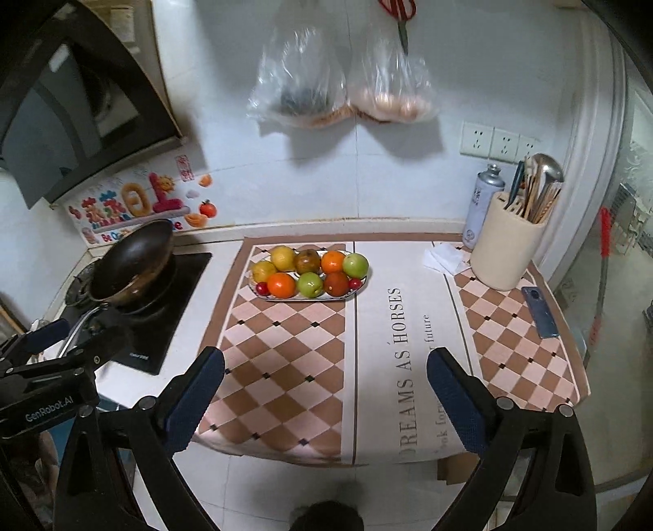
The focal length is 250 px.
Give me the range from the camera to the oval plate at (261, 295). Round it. around 0.56 m
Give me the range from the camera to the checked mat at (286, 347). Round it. around 0.49 m
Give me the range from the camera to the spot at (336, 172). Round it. around 0.60 m
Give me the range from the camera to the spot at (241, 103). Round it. around 0.47 m
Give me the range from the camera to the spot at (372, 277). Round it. around 0.60 m
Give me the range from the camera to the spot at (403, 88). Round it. around 0.35 m
